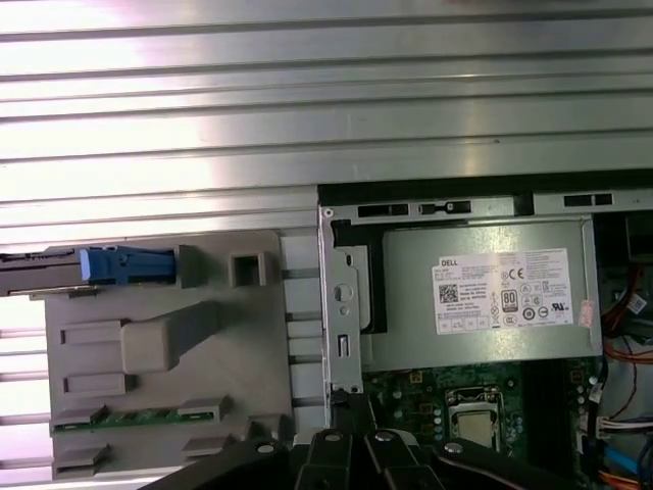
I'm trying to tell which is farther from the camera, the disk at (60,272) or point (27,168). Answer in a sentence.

Depth comparison of the disk at (60,272) and point (27,168): the farther is point (27,168).

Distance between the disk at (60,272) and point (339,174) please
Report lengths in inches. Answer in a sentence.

The 3D distance between the disk at (60,272) and point (339,174) comes to 9.5in.

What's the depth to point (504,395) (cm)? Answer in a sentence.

From the viewpoint of this photo, point (504,395) is 35.9cm away.

